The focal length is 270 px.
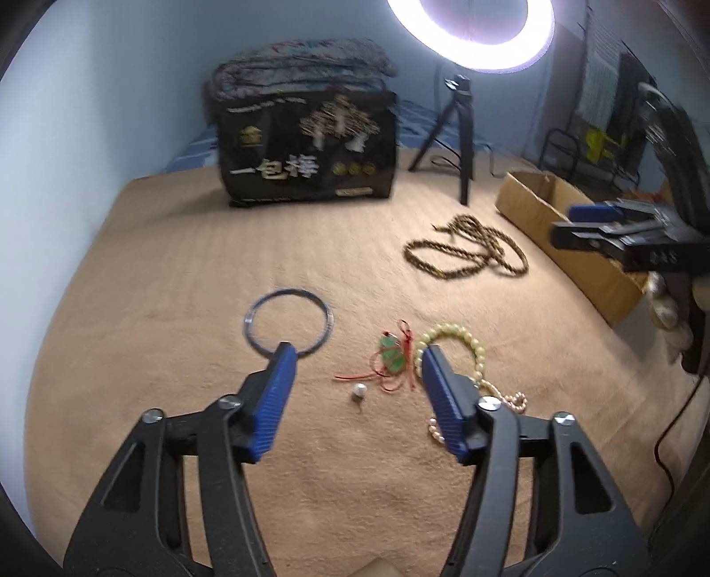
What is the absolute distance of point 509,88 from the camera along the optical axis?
135.3 cm

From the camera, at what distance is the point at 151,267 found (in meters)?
0.249

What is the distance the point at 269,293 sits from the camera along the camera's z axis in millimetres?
235

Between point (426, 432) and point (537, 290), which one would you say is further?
point (537, 290)

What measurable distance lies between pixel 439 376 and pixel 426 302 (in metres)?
0.152

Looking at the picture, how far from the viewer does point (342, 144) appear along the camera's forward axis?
0.316 m

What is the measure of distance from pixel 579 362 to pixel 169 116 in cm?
96.8

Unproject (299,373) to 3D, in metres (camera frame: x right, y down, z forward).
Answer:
(-0.040, 0.066, 0.185)

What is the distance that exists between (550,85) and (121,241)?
2568 millimetres

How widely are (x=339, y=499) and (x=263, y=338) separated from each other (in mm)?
131

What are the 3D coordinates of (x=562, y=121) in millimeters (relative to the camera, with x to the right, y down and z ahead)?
(1769, -1355, 1527)

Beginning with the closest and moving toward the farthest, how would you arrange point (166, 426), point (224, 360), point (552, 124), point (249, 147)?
point (166, 426) → point (224, 360) → point (249, 147) → point (552, 124)

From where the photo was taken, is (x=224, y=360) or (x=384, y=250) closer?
(x=224, y=360)

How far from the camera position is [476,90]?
1374 mm

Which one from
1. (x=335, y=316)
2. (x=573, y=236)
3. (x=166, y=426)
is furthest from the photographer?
(x=335, y=316)

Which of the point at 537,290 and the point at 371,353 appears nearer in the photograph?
the point at 371,353

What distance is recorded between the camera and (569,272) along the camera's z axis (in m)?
0.264

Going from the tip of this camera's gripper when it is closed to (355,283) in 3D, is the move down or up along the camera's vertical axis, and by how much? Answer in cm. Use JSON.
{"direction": "up", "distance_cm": 3.2}

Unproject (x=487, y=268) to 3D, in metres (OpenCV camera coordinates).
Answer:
(0.143, -0.013, 0.274)

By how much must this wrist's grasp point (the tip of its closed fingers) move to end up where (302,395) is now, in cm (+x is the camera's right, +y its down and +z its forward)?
(-3.6, 4.3, 4.2)

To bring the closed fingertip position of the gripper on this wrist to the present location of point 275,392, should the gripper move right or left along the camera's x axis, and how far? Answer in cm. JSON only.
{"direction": "left", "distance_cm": 2.7}

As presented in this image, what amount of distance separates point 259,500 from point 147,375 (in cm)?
13.2

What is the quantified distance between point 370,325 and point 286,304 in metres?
0.073

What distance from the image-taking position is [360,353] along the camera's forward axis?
19.8cm

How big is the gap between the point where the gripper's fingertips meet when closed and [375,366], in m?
0.068

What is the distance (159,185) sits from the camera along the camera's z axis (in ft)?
1.268

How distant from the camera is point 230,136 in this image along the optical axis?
0.931 ft
